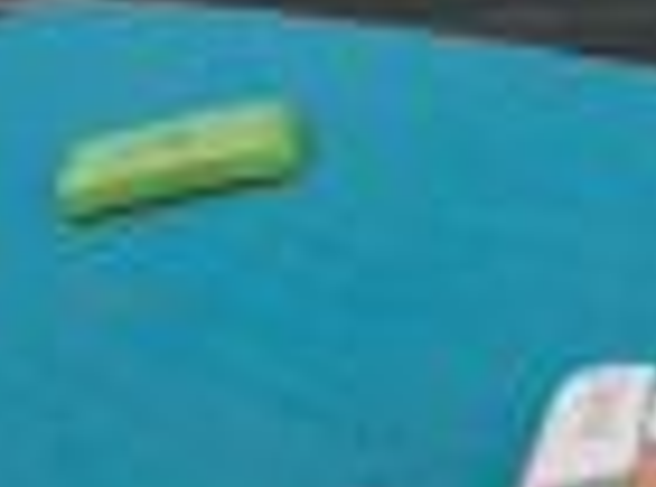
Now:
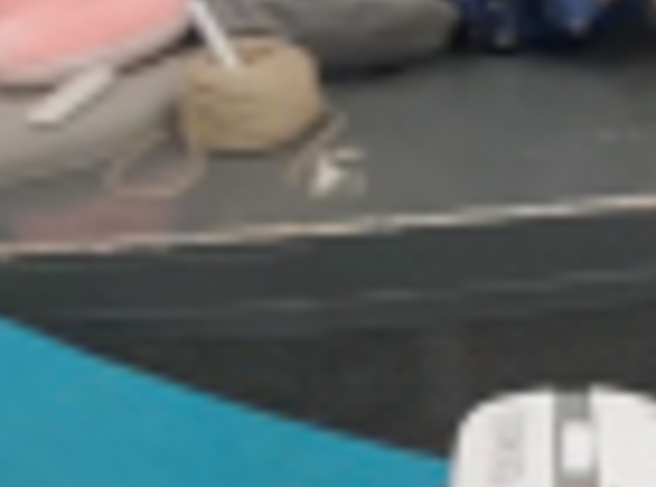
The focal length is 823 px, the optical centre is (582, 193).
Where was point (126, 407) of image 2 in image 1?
[424, 50]
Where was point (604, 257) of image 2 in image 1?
out of view
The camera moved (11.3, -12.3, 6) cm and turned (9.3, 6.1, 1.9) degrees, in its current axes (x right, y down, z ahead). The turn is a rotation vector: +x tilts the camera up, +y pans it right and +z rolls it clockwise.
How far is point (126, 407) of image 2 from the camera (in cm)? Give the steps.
Match in image 1: (424, 50)
Lens distortion: too large to triangulate
Estimated depth ≈ 39.6 cm
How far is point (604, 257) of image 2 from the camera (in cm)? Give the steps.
Match in image 1: out of view, so can't triangulate
Estimated depth ≈ 66.8 cm
